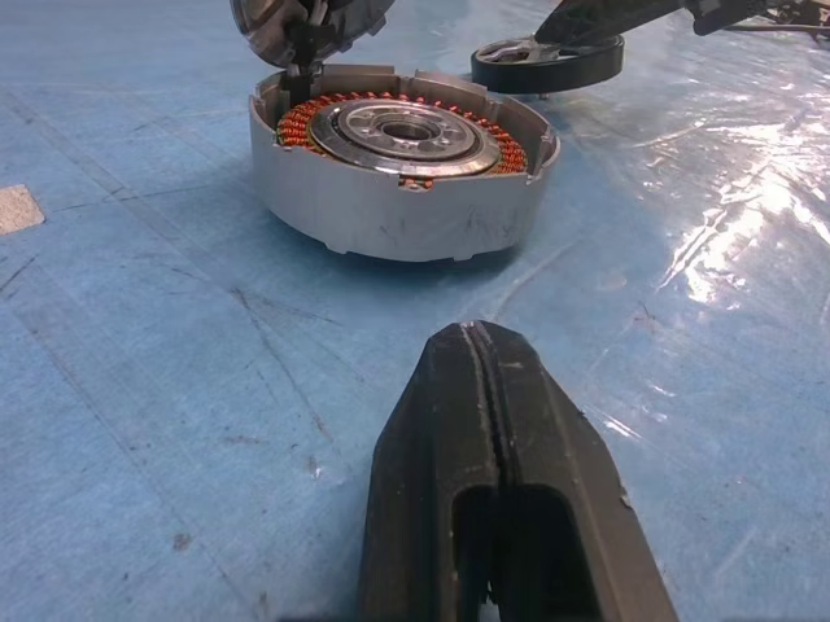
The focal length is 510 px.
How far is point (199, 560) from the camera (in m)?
0.082
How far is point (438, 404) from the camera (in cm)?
7.1
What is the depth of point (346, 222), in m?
0.130
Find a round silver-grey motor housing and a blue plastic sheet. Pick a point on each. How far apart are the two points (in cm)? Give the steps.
Round silver-grey motor housing: pixel (346, 197), depth ≈ 12.6 cm
Blue plastic sheet: pixel (205, 368), depth ≈ 11.2 cm
Difference in the image plane ≈ 5.0 cm
Depth difference = 12.6 - 11.2 = 1.4 cm
Distance = √(difference in the image plane² + depth difference²) = √(5.0² + 1.4²) = 5.2 cm
